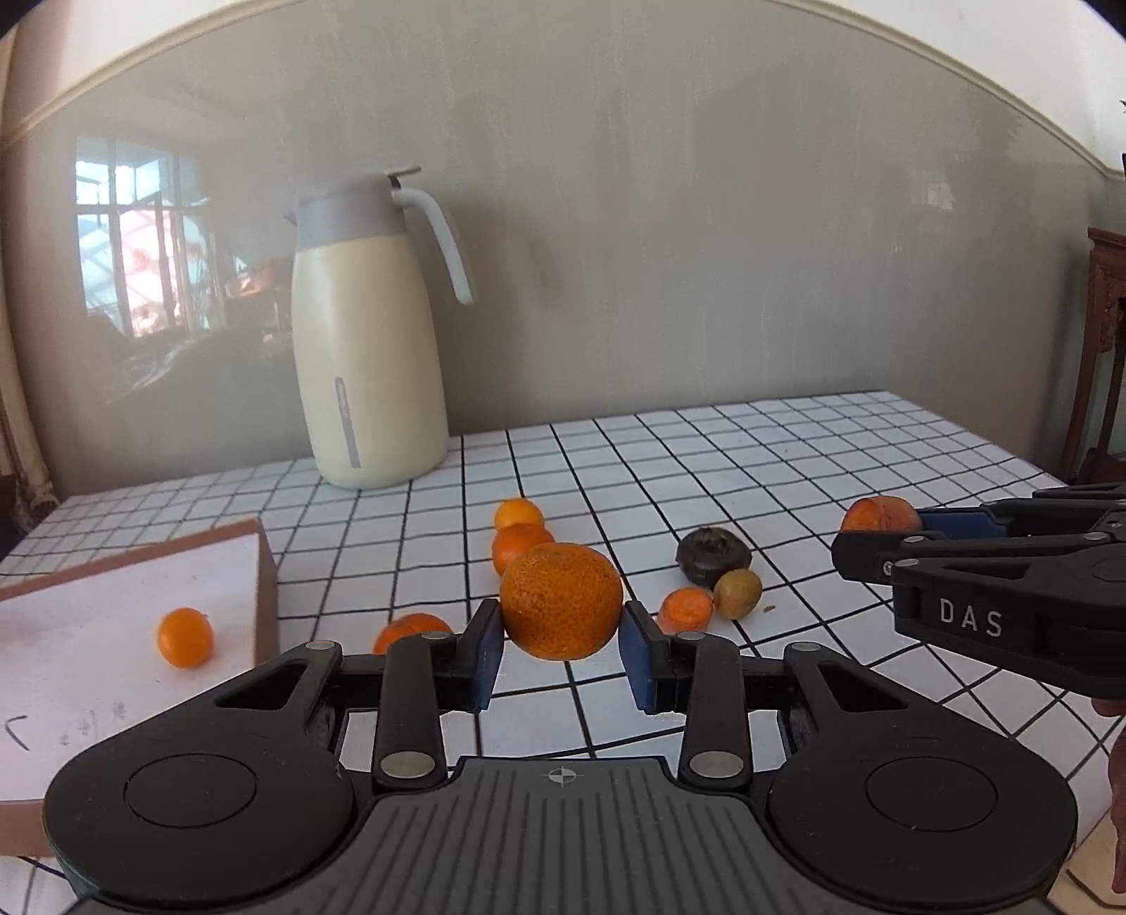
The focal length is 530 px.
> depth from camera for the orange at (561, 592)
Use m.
0.139 m
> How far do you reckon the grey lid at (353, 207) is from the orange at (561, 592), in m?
0.377 m
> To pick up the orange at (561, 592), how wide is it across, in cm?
3.4 cm
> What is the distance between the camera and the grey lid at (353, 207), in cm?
36.1 cm
